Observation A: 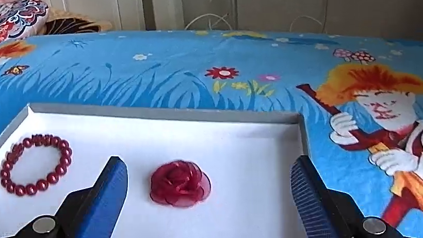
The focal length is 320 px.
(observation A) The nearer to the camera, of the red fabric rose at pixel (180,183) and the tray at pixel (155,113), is the red fabric rose.
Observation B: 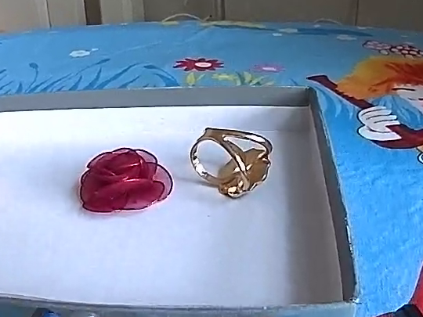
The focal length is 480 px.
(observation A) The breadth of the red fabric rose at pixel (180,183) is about 0.048 m.
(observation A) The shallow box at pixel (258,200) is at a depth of 0.236 m.
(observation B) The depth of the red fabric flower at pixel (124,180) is 0.235 m.
